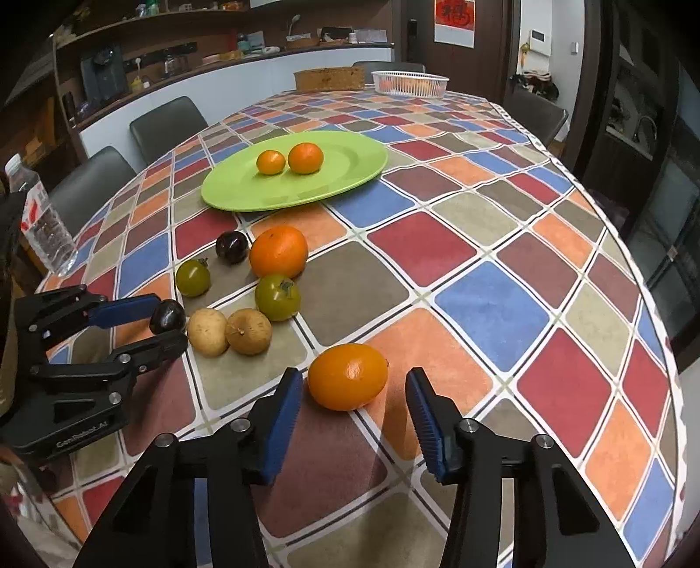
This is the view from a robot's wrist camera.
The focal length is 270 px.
In terms of distance to the camera, which is greater: the spot at <571, 352> or the spot at <533, 289>?
the spot at <533, 289>
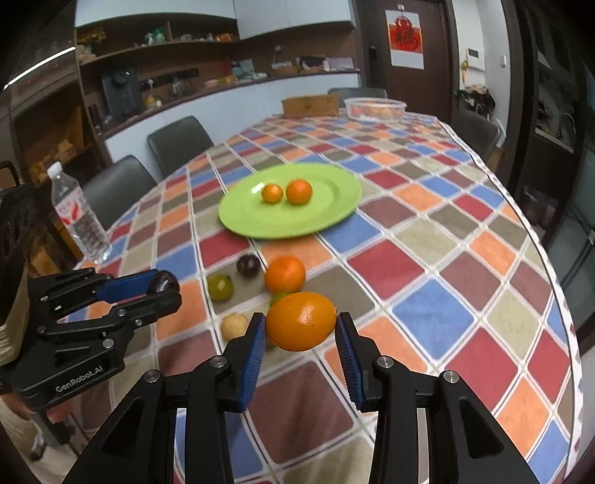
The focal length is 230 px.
In terms of distance to the camera, which is greater: the spot at <472, 195> or the spot at <202, 110>?
the spot at <202, 110>
